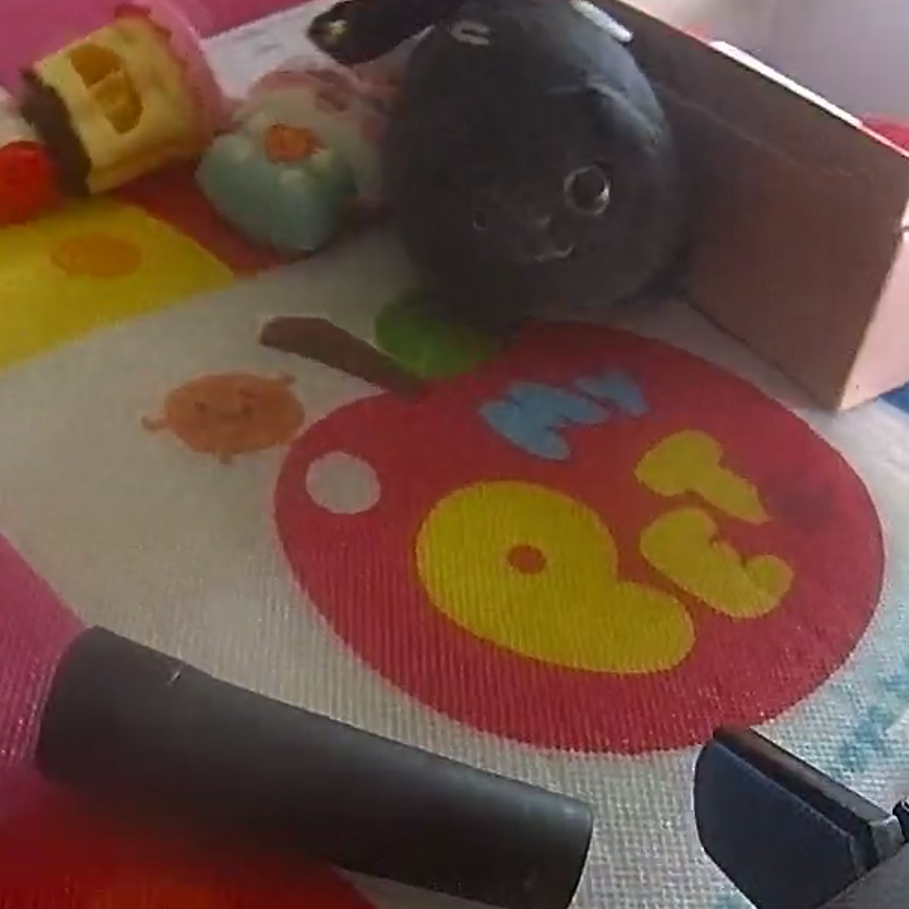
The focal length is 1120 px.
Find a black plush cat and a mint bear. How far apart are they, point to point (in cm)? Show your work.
Black plush cat: at (532, 169), depth ≈ 24.6 cm
Mint bear: at (292, 177), depth ≈ 28.7 cm
Offset across the image ≈ 5.7 cm
Depth offset = 28.7 - 24.6 = 4.1 cm
Total distance = √(offset across the image² + depth offset²) = √(5.7² + 4.1²) = 7.0 cm
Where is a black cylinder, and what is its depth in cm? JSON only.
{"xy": [313, 782], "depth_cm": 14.3}
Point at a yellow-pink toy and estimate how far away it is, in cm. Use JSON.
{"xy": [119, 96], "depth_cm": 30.5}
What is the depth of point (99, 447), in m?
0.227
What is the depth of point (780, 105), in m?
0.237
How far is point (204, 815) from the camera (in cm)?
14.6
